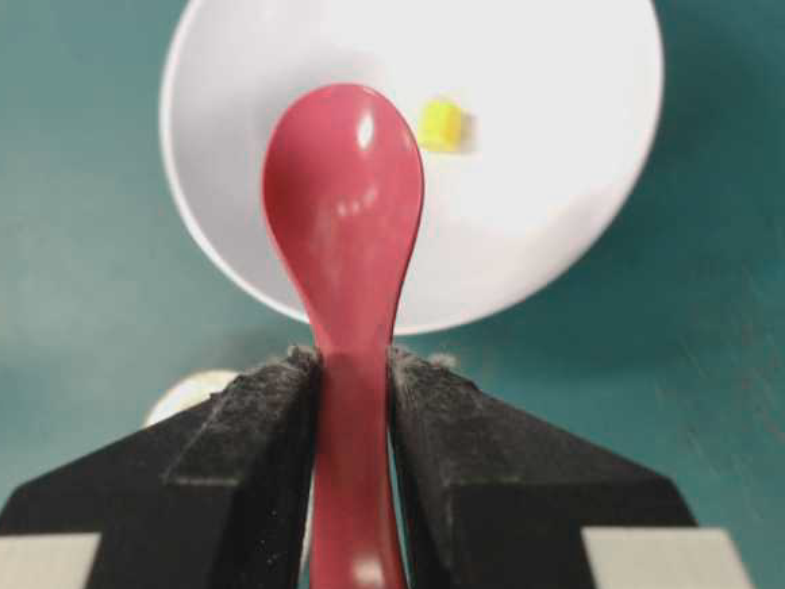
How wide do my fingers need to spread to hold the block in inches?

~0.6 inches.

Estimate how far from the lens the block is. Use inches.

~11.8 inches.

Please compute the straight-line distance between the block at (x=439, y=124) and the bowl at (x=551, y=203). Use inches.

~1.9 inches.

